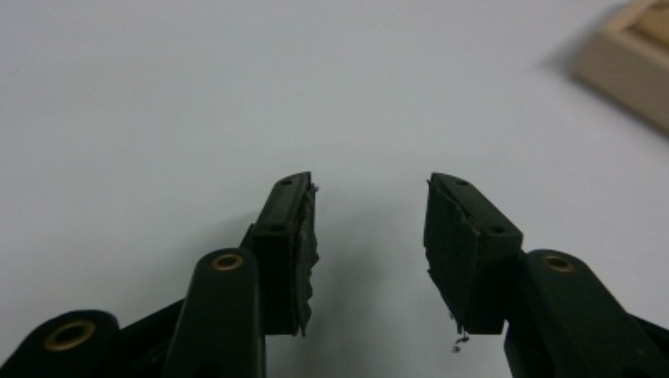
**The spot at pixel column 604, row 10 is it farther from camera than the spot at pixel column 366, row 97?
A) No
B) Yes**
B) Yes

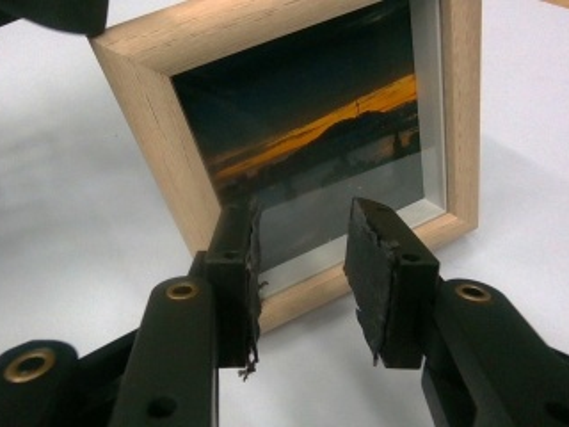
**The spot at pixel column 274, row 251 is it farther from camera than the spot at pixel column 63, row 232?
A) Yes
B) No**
B) No

